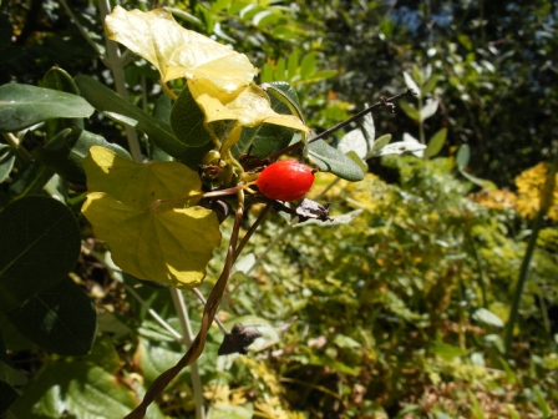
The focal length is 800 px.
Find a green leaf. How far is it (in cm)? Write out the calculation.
Position in the image: (138, 120)
Edge pixels: (75, 79), (199, 161)
Size in pixels = √((199 − 75)² + (161 − 79)²) = 149 px
Actual size ≈ 4.3 cm
Distance = focal length × actual size ÷ size in pixels = 800 × 4.3 ÷ 149 = 23.1 cm
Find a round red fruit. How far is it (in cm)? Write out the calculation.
Position in the image: (285, 180)
Edge pixels: (255, 183), (313, 176)
Size in pixels = √((313 − 255)² + (183 − 176)²) = 58 px
Actual size ≈ 1.5 cm
Distance = focal length × actual size ÷ size in pixels = 800 × 1.5 ÷ 58 = 20.7 cm
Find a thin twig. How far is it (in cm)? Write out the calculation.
Position in the image: (344, 122)
Edge pixels: (268, 158), (412, 90)
Size in pixels = √((412 − 268)² + (158 − 90)²) = 159 px
Actual size ≈ 4.8 cm
Distance = focal length × actual size ÷ size in pixels = 800 × 4.8 ÷ 159 = 24.2 cm
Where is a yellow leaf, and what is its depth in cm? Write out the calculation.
Position in the image: (178, 49)
Edge pixels: (106, 18), (250, 80)
Size in pixels = √((250 − 106)² + (80 − 18)²) = 157 px
Actual size ≈ 4.2 cm
Distance = focal length × actual size ÷ size in pixels = 800 × 4.2 ÷ 157 = 21.4 cm
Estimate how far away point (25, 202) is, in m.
0.235
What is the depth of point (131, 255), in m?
0.217
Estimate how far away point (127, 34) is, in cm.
21.1
